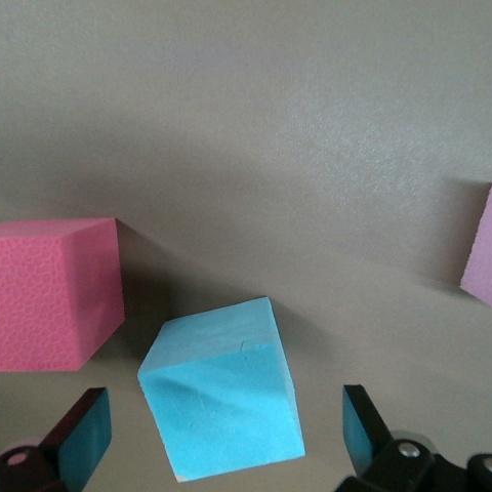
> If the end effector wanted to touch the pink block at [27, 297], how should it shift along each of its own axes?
81 mm to the left, 40 mm up, 1 mm forward.
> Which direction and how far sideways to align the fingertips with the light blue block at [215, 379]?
5 mm to the left.
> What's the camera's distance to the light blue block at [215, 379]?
165 mm.
